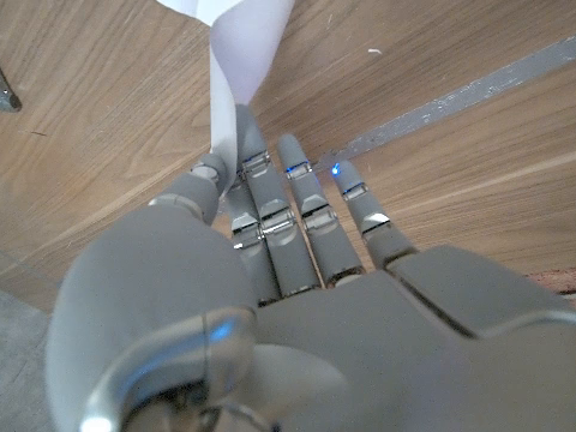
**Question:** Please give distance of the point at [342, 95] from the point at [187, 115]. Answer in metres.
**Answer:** That's roughly 0.150 m.

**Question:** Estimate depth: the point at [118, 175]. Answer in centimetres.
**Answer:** It's roughly 31.9 cm from the lens.

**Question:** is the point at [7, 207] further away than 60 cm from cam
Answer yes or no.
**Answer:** no

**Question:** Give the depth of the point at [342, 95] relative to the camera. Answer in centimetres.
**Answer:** About 24.5 cm from the camera.

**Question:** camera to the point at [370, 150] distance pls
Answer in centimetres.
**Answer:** That's 28.0 cm.

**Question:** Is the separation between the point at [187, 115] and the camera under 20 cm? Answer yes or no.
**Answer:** no

